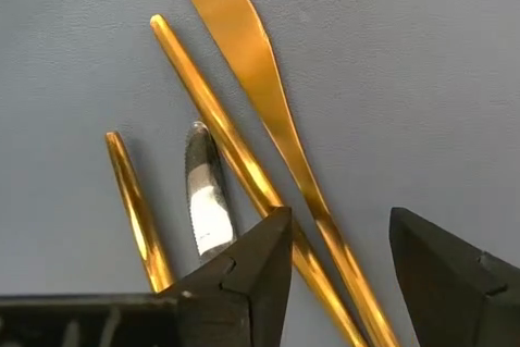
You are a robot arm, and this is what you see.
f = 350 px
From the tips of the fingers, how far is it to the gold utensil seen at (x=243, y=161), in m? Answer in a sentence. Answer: The gold utensil seen at (x=243, y=161) is located 0.036m from the end effector's fingertips.
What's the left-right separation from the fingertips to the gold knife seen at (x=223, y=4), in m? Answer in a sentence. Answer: The left/right gap between the gripper fingers and the gold knife seen at (x=223, y=4) measures 0.035m to the left.
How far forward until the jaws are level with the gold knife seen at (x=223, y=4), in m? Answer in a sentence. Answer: For the fingertips to be even with the gold knife seen at (x=223, y=4), the arm must advance 0.016m.
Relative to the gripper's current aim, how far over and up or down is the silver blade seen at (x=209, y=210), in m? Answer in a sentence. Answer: The gripper is lined up with the silver blade seen at (x=209, y=210) once it moves 0.042m to the left and 0.002m up.
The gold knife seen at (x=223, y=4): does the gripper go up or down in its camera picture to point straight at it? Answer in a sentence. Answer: Aiming the end effector at the gold knife seen at (x=223, y=4) requires, in the camera image, a move up.
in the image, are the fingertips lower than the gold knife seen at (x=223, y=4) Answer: Yes.
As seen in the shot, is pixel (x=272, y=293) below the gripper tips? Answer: Yes.
